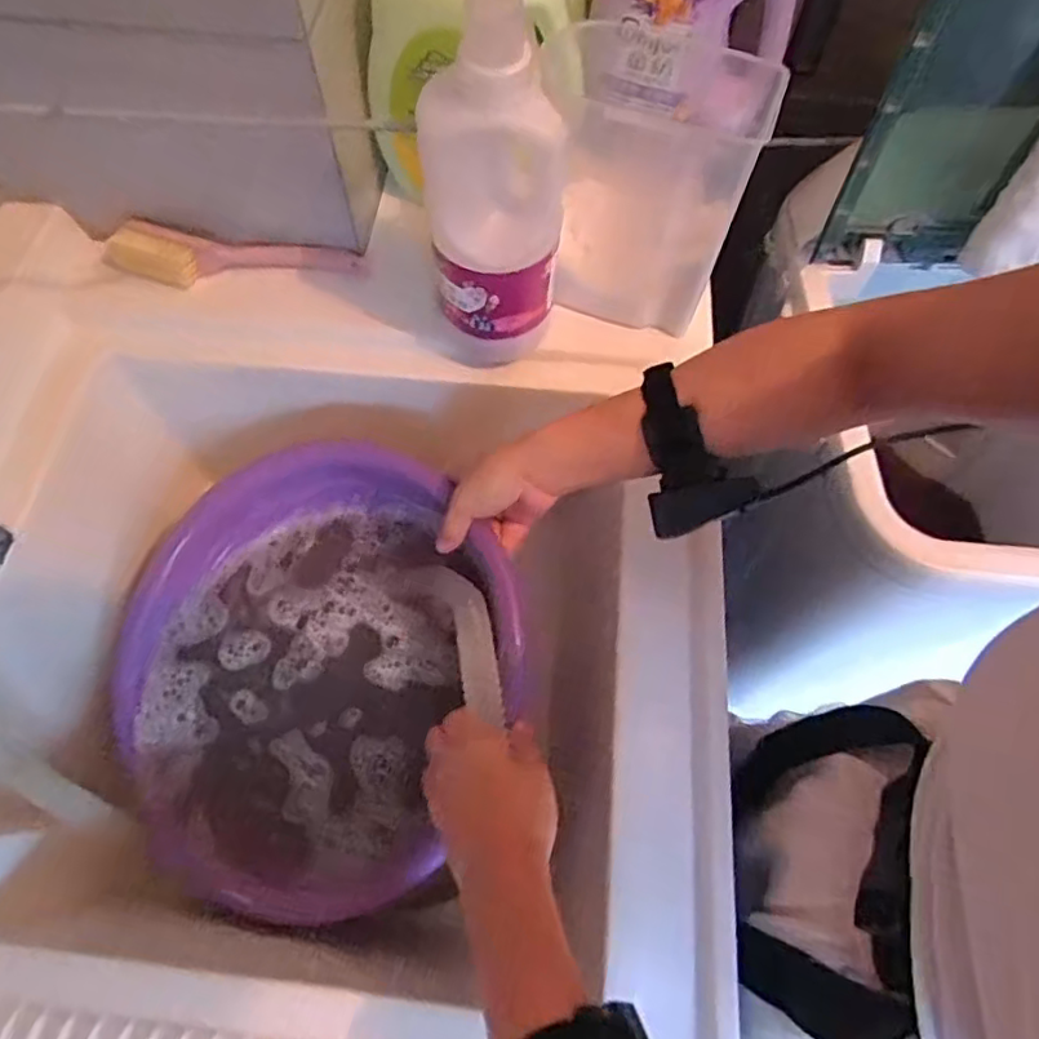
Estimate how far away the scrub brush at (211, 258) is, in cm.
62.6
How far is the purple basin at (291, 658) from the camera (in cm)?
55.5
